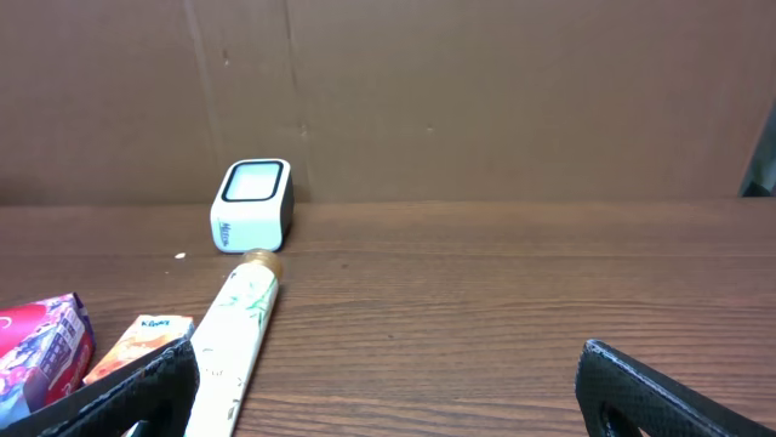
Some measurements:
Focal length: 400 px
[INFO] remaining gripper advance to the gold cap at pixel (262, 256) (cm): 29.1
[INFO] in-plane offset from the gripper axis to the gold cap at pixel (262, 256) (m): left 0.132, down 0.142
